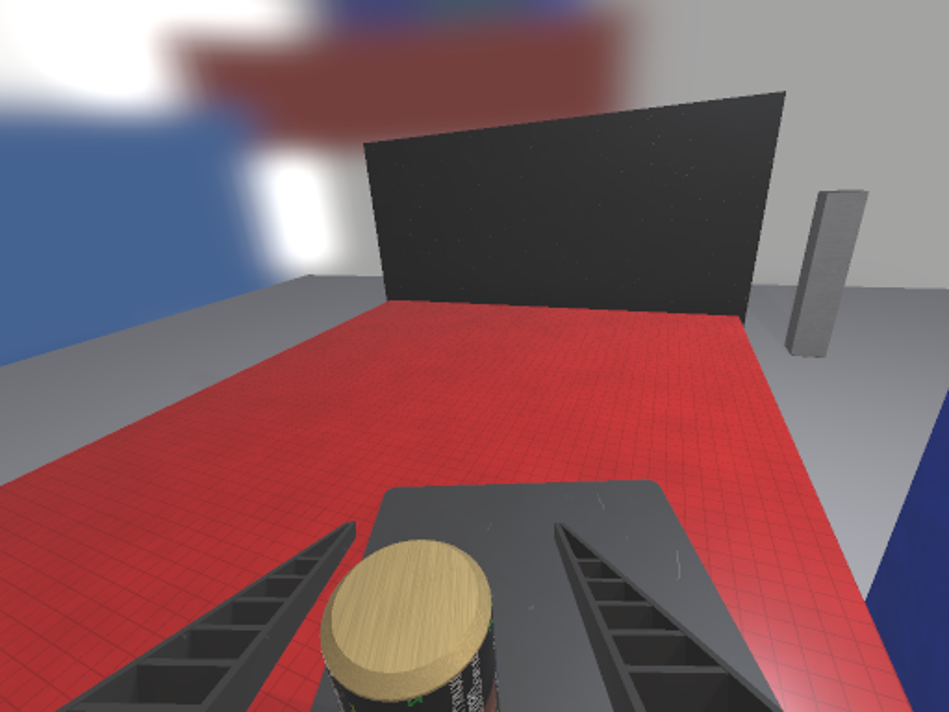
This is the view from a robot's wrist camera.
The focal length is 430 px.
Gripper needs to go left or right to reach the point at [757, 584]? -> right
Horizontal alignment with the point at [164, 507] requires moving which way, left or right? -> left
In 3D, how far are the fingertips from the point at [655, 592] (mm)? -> about 203 mm
